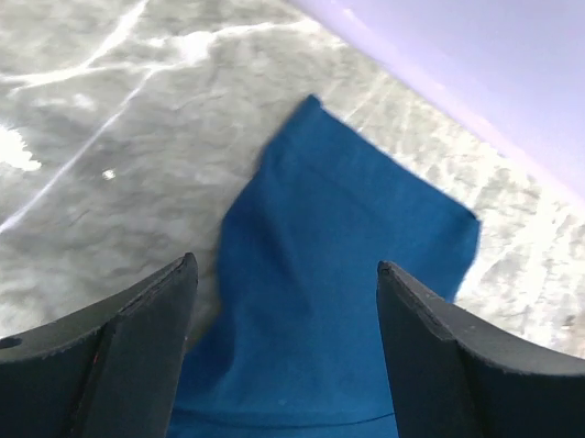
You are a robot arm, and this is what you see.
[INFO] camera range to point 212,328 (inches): 8.4
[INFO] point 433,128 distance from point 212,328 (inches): 7.0
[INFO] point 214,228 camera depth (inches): 8.4
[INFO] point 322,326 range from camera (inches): 9.7
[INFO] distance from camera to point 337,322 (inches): 9.8
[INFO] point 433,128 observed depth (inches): 10.5
